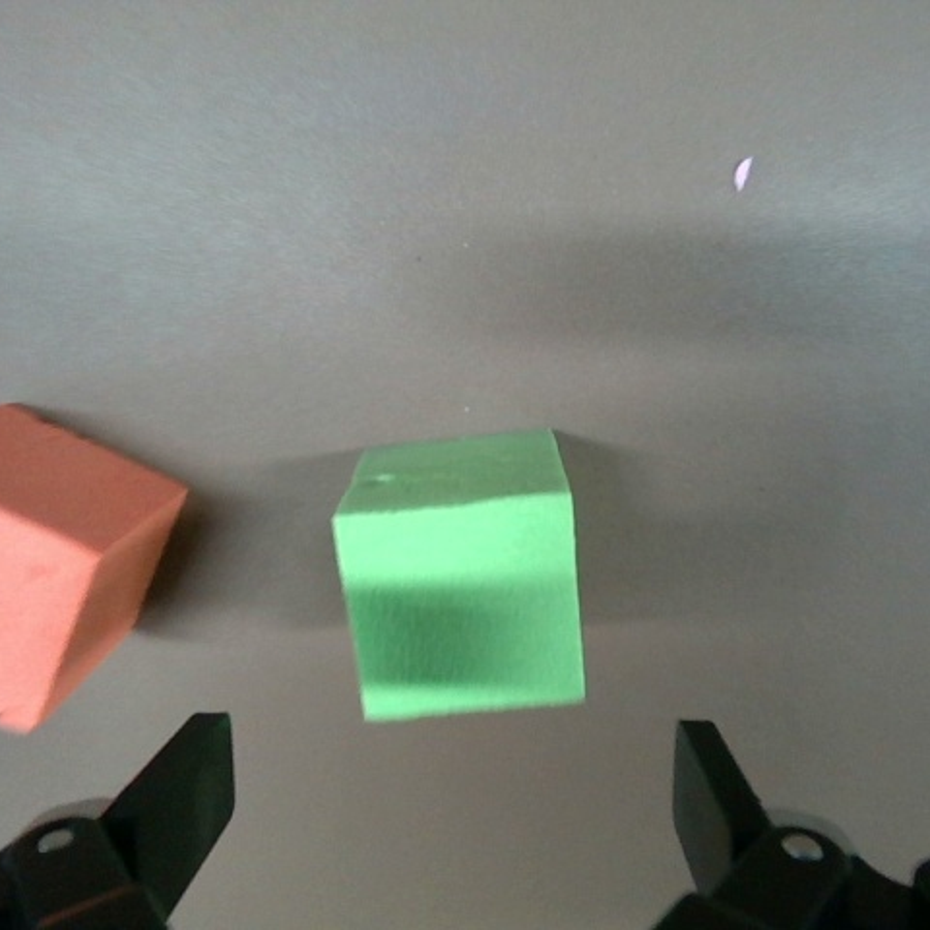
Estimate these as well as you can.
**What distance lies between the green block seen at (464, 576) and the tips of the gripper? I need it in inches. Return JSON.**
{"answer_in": 1.8}

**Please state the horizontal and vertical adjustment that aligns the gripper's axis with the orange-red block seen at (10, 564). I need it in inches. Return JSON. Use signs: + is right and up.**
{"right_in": -4.5, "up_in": 1.4}

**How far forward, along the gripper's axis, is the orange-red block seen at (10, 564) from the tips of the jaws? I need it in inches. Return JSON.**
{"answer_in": 1.1}

